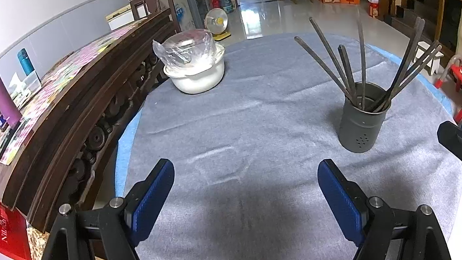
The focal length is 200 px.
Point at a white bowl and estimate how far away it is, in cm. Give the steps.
Position in the image: (200, 82)
Endpoints: (172, 81), (224, 71)
Apparent size = √((224 - 172)² + (81 - 71)²) = 53 px
Actual size ≈ 14.7 cm
Depth = focal length × actual size / apparent size = 200 × 14.7 / 53 = 55.5 cm
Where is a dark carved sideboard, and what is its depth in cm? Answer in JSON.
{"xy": [94, 131], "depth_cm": 39.1}
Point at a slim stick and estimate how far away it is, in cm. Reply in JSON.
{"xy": [299, 41], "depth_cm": 24.4}
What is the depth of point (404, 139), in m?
0.29
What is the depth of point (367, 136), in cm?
27.8
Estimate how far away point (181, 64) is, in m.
0.48
